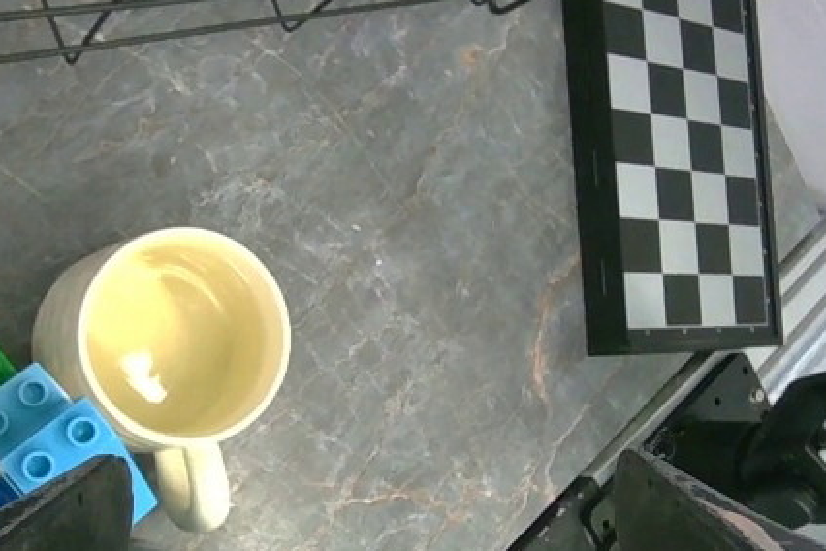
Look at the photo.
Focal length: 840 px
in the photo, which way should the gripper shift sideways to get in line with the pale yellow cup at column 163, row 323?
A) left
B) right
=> A
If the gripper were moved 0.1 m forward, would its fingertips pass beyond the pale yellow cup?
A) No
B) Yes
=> A
